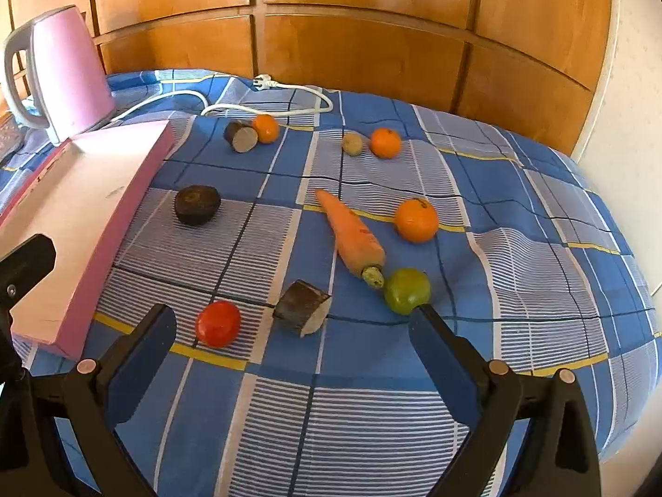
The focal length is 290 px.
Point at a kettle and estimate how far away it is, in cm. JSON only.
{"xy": [68, 85], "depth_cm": 31.3}
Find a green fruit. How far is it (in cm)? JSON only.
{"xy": [407, 289], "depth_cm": 17.1}
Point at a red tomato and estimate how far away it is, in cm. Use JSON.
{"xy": [218, 323], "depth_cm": 15.7}
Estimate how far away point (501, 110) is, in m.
0.43
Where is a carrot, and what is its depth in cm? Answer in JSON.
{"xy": [361, 251], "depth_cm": 19.6}
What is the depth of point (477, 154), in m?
0.35
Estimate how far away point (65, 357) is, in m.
0.13
